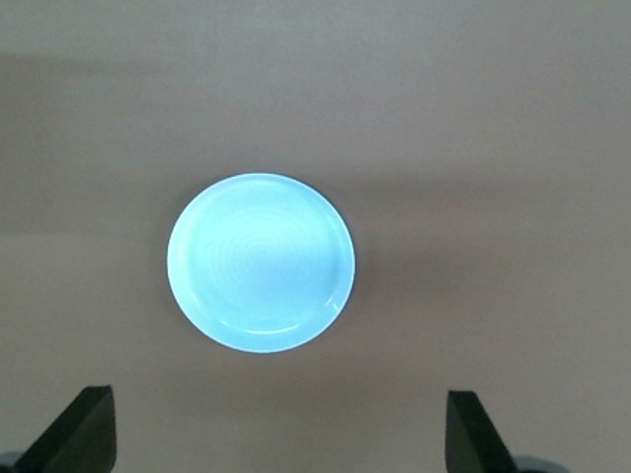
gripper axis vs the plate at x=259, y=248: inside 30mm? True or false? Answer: false
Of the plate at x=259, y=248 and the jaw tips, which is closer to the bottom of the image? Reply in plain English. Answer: The jaw tips are nearer the bottom of the image than the plate at x=259, y=248.
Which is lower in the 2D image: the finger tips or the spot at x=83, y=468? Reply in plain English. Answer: In the 2D image, the spot at x=83, y=468 appears lower than the finger tips.
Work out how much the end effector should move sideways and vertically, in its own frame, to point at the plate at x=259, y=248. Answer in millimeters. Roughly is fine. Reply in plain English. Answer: Move the gripper 51mm to the left and 39mm down.
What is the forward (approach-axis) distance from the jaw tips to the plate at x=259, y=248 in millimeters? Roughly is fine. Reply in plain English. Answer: Roughly 416mm.
